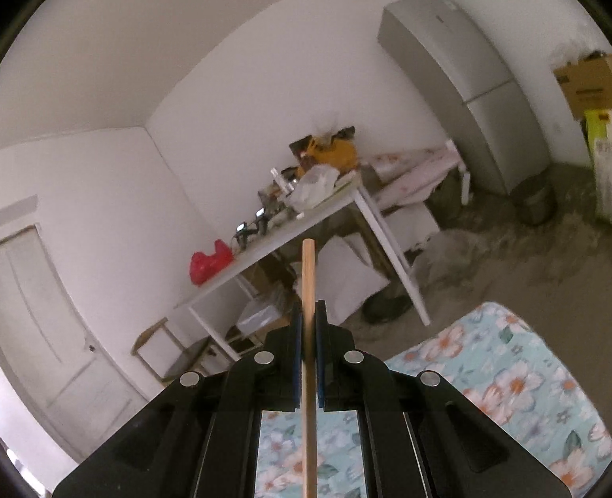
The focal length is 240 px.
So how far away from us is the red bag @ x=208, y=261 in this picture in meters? 1.25
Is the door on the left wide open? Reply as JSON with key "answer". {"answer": "no"}
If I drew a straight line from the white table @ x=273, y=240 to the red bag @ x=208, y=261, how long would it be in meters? 0.51
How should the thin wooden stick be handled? Grip it gently but firmly and avoid bending it, since a thin stick could snap.
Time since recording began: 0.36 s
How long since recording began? 0.36 s
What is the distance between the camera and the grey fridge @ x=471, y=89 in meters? 1.02
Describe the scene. A tilted view shows a plain room with white walls, a door, a cluttered white table and a tall grey cabinet-like appliance. In front, black gripper fingers are around an upright wooden stick, above a light blue floral surface.
